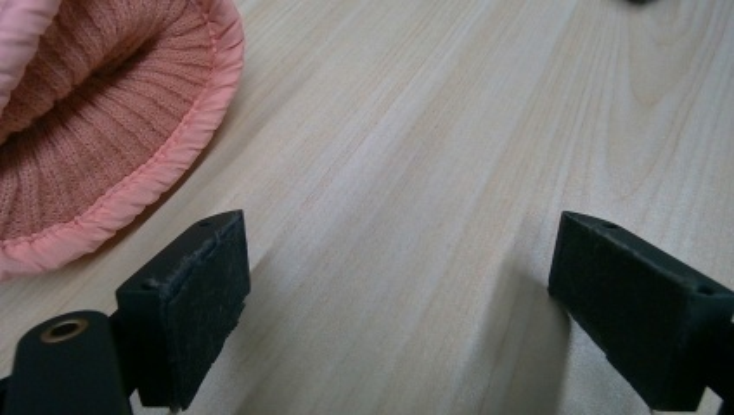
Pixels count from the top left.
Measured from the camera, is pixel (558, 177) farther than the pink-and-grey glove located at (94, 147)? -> Yep.
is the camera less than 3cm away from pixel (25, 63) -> Nope.
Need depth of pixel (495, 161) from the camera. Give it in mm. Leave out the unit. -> 124
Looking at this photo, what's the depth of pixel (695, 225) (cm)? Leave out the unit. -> 11.4
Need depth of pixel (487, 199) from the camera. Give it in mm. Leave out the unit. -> 118
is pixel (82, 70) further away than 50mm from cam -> Yep.
